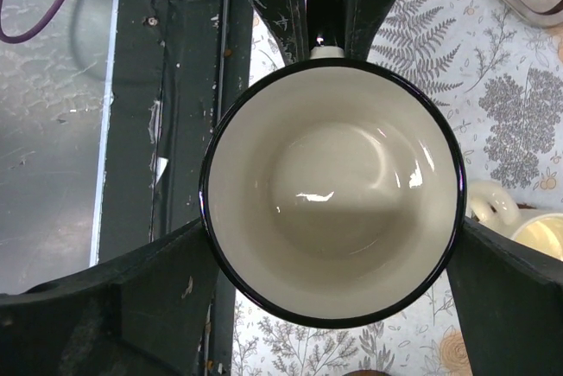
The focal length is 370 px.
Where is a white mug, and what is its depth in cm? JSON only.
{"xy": [333, 175], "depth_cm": 14.5}
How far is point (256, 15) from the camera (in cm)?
42.3
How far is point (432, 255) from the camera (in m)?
0.12
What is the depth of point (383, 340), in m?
0.38
